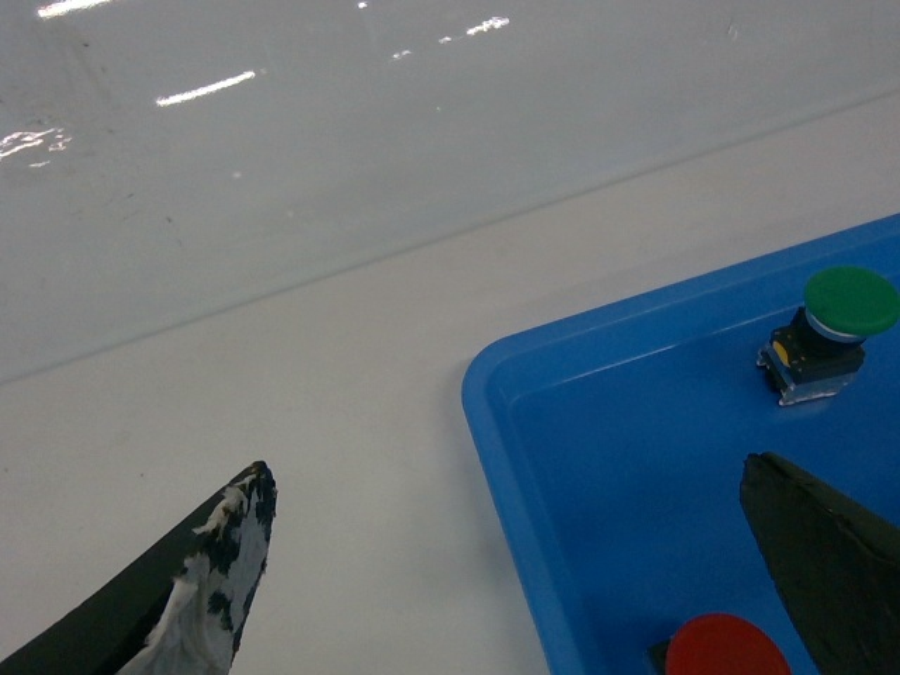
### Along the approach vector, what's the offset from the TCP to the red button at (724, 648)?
The red button at (724, 648) is 3.5 cm ahead.

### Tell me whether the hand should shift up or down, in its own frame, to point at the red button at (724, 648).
For pointing at the red button at (724, 648), the required vertical shift in the tool frame is down.

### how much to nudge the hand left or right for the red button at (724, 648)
For the red button at (724, 648): 7.8 cm to the right.

